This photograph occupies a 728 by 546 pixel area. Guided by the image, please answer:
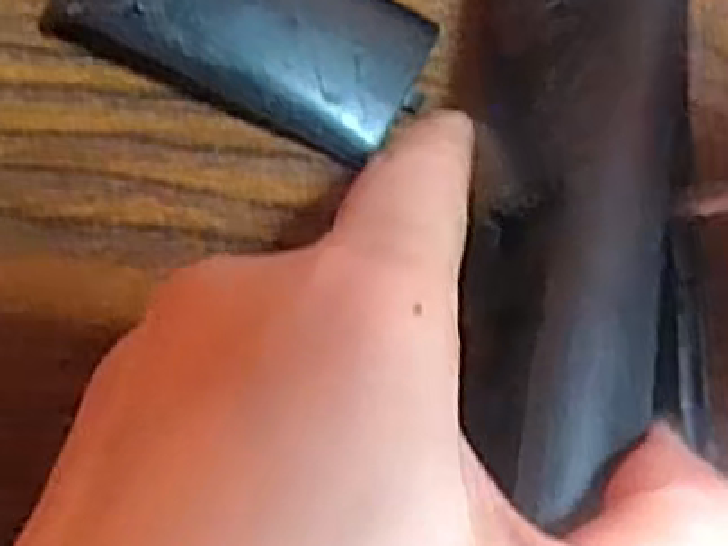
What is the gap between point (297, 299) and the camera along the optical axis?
0.140 meters

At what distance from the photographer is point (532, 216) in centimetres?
17.6

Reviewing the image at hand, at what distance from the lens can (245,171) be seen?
0.215m

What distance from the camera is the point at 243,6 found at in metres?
0.210

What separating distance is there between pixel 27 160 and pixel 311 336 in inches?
3.93

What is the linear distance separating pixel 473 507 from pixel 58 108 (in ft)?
0.405

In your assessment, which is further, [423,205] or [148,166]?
[148,166]

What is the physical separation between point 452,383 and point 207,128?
95 millimetres

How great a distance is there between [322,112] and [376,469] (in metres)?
0.094

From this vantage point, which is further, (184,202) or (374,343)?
(184,202)

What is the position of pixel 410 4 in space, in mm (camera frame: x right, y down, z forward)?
(9, -52, 227)

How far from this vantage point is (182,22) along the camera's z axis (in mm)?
208

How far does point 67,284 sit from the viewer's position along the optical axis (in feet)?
0.683

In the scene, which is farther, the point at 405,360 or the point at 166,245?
the point at 166,245

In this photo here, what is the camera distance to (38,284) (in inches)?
8.22

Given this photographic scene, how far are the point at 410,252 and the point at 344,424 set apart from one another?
2.5 cm

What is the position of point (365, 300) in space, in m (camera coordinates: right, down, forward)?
(0.000, 0.003, 0.140)

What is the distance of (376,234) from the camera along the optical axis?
0.486 feet

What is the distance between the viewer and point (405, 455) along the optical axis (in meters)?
0.135

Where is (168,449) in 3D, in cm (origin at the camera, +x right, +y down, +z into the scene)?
(-2.3, 2.1, 13.8)
